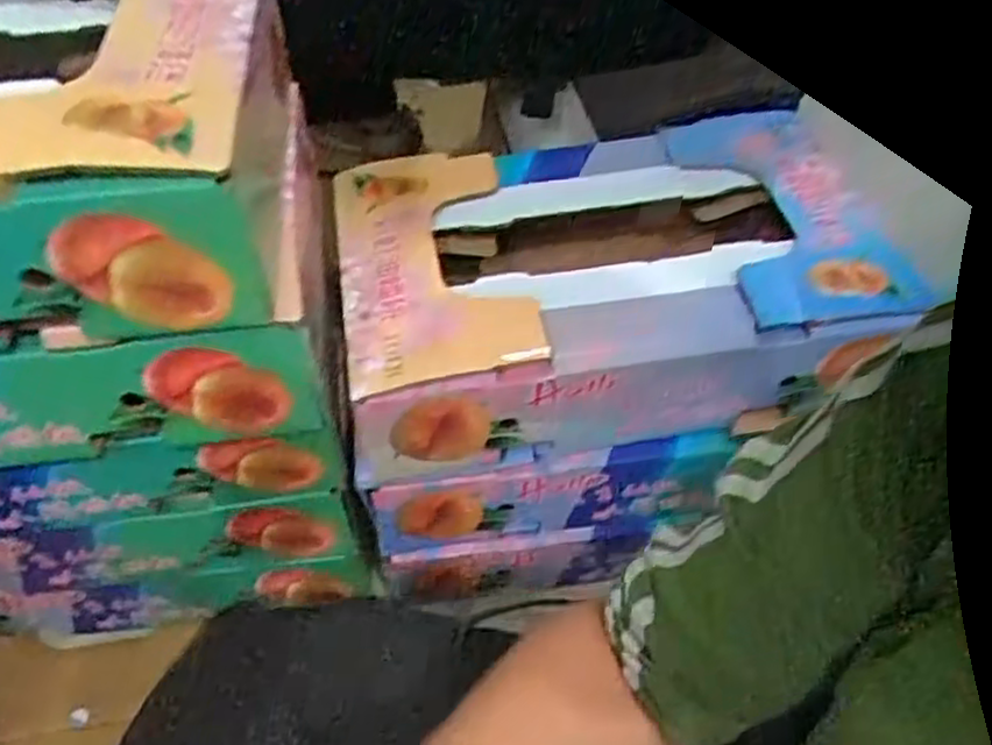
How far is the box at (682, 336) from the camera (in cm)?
66.2
